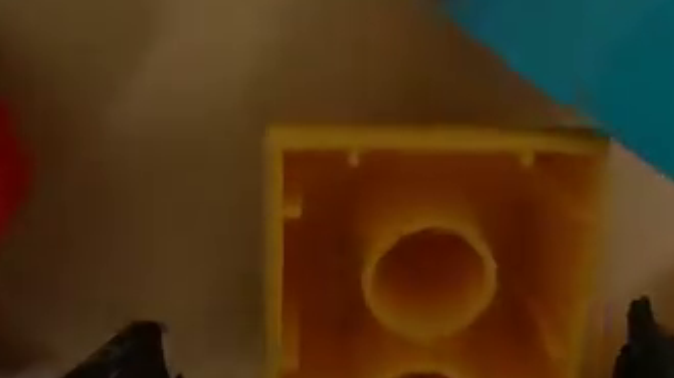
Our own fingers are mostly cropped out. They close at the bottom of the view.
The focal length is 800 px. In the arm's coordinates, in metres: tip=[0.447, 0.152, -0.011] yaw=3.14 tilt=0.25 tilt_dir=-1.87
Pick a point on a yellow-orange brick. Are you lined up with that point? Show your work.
Yellow-orange brick: pixel (417, 358)
Where the gripper would land: (389, 368)
Offset right in the image ≈ 0.002 m
Offset up in the image ≈ 0.009 m
Image right, in the arm's axes = (cos(yaw), sin(yaw)) = (cos(3.14), sin(3.14)) = (-1.000, 0.002)
Image up, in the arm's axes = (-sin(yaw), cos(yaw)) = (-0.002, -1.000)
Move = offset right × image right + offset up × image up = 0.002 × (-1.000, 0.002) + 0.009 × (-0.002, -1.000) = (-0.002, -0.009) m
Goal = tip + move = (0.447, 0.152) + (-0.002, -0.009) = (0.445, 0.143) m
Length of the move = √((-0.002)² + (-0.009)²) = 0.009 m
Lined up (within 0.02 m)? 0.009 < 0.02, so yes
